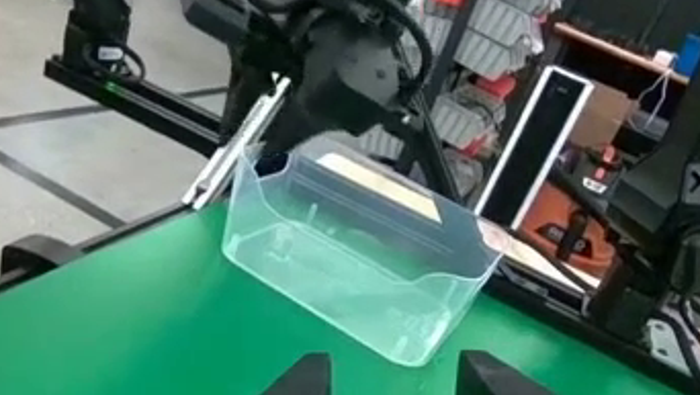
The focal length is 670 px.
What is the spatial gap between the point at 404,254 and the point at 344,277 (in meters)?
0.12

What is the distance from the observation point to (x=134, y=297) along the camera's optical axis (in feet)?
1.32

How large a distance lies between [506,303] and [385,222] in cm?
13.0

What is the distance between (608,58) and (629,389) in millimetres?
2945

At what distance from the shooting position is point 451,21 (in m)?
2.23

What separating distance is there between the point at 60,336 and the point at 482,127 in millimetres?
2253

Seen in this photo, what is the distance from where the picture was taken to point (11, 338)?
33.2 centimetres

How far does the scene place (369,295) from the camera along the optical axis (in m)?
0.45

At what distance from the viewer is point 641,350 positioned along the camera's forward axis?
1.810ft

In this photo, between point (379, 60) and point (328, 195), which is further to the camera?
point (328, 195)

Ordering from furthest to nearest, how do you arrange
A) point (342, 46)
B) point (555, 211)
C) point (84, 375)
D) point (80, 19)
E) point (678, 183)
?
point (555, 211) → point (80, 19) → point (678, 183) → point (342, 46) → point (84, 375)

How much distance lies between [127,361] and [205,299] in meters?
0.09

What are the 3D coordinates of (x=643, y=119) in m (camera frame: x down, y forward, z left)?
(-0.339, 3.044, -1.305)

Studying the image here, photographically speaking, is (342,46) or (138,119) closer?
(342,46)

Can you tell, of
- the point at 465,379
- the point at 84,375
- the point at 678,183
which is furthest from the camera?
the point at 678,183

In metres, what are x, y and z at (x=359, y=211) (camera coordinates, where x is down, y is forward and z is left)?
(0.013, 0.574, -0.007)

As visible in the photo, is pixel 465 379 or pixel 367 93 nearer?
pixel 465 379

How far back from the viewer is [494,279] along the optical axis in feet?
1.93

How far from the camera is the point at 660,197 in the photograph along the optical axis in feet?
1.73

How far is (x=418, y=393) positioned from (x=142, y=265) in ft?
0.66

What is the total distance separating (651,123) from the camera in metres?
3.04

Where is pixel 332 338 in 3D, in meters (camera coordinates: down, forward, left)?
(0.095, 0.439, 0.012)

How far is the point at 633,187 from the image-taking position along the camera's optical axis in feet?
1.80
